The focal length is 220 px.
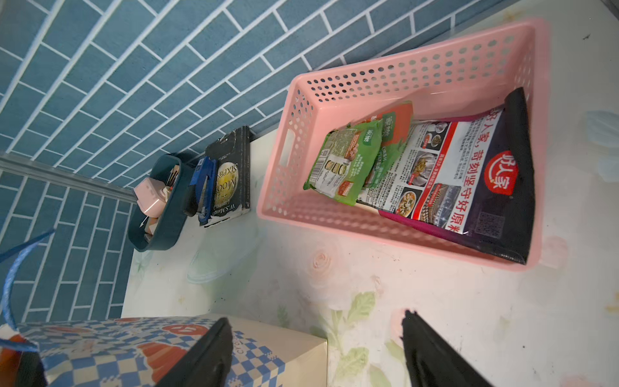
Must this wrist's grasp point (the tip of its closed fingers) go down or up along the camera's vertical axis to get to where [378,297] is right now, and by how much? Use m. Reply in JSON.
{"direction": "down", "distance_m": 0.079}

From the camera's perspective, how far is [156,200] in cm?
56.9

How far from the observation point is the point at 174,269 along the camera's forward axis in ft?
1.869

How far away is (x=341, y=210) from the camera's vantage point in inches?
14.72

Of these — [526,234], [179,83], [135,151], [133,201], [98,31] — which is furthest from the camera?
[133,201]

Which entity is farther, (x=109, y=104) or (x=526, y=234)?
(x=109, y=104)

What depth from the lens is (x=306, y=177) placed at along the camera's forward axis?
437 millimetres

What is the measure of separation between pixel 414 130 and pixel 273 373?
1.088 ft

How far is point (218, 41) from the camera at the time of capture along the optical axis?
37.4 cm

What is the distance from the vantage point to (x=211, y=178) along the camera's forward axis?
0.543 meters

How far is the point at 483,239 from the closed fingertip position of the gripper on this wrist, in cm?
20.2

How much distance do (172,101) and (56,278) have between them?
0.573m

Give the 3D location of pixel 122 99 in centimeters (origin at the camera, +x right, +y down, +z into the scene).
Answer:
(-40.0, -19.8, 45.8)

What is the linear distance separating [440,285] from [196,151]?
65.9 centimetres

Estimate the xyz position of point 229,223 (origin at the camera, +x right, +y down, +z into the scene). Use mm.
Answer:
(-195, 52, 512)

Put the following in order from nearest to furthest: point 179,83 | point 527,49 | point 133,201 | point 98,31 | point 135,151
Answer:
point 527,49 < point 98,31 < point 179,83 < point 135,151 < point 133,201

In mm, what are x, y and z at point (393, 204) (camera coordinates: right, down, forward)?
(107, 5, 284)

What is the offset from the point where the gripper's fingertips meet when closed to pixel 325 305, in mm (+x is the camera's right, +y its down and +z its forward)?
(21, 106, 251)

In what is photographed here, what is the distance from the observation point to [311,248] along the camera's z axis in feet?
1.268

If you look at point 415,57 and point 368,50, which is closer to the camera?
point 415,57

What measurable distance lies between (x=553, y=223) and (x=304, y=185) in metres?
0.337

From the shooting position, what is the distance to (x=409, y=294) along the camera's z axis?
295mm

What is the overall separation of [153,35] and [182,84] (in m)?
0.088

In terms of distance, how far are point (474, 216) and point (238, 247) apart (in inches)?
16.56

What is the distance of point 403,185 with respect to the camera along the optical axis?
28.8cm

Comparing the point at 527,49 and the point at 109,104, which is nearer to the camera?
the point at 527,49

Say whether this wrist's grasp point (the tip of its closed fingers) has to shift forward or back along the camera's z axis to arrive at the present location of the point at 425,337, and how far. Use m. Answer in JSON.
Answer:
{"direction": "back", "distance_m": 0.019}
